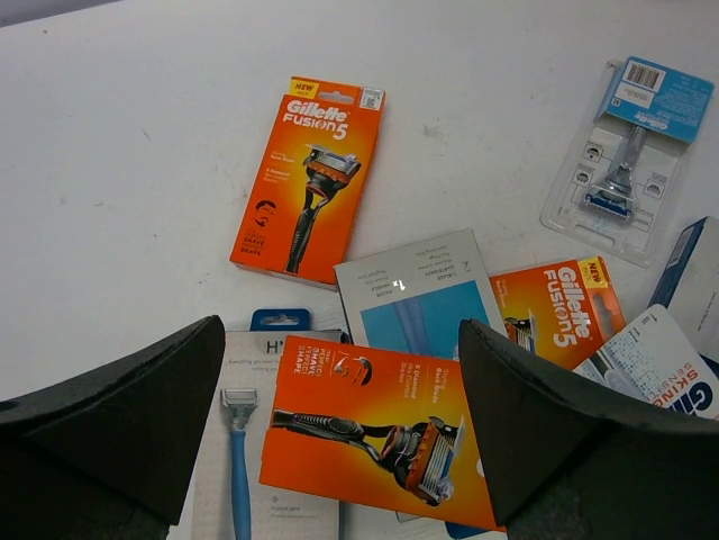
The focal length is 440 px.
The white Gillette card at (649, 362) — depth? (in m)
It's about 0.320 m away.
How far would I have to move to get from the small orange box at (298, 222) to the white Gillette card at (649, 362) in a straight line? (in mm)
I get 299 mm.
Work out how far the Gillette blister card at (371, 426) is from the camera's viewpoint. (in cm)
28.8 cm or so.
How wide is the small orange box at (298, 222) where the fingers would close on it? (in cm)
I'd estimate 9.9 cm.
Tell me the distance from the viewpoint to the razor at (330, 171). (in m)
I'd estimate 0.406 m.
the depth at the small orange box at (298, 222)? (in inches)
Maybe 15.5 in.
